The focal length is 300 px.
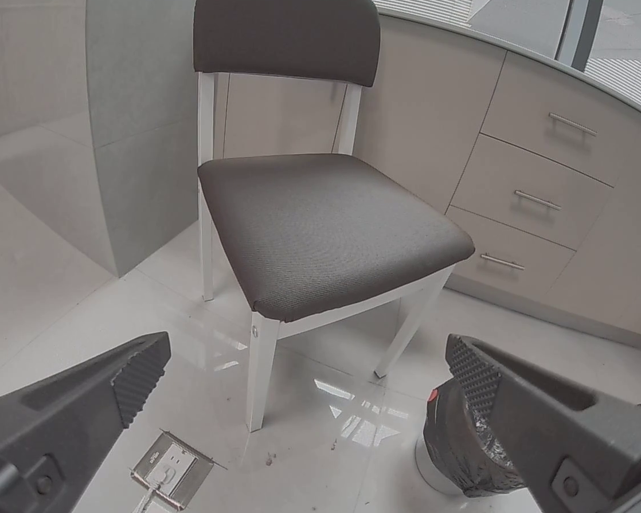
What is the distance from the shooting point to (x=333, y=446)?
0.600m

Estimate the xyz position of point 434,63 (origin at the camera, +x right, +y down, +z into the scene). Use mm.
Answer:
(296, -465, 613)

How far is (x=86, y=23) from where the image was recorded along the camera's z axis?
33.4cm

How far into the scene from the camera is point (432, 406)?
53.5cm

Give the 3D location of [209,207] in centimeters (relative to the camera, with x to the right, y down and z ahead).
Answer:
(-16.5, -7.0, 42.0)

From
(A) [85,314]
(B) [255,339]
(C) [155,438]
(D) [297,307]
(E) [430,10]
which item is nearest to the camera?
(D) [297,307]

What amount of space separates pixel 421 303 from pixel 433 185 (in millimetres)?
392

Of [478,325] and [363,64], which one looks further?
[478,325]

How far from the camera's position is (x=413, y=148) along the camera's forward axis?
76.1 centimetres

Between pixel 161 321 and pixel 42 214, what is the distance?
0.628m

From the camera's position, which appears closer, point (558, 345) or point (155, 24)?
point (155, 24)

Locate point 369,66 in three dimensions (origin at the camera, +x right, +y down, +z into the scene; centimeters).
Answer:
(11.2, -40.0, 54.8)

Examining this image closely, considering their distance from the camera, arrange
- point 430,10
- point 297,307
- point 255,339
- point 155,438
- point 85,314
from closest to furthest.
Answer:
point 297,307 < point 255,339 < point 155,438 < point 85,314 < point 430,10

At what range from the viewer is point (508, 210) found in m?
0.775

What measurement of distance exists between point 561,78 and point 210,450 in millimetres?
1146

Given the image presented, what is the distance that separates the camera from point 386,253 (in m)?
0.384

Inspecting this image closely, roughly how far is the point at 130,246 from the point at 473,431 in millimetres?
900

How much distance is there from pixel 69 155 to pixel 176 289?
460mm

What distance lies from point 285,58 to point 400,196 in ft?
1.084

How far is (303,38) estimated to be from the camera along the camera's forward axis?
0.444 meters

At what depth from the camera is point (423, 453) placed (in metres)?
0.565

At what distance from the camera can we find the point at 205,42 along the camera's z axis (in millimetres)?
371

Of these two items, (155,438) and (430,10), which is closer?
(155,438)
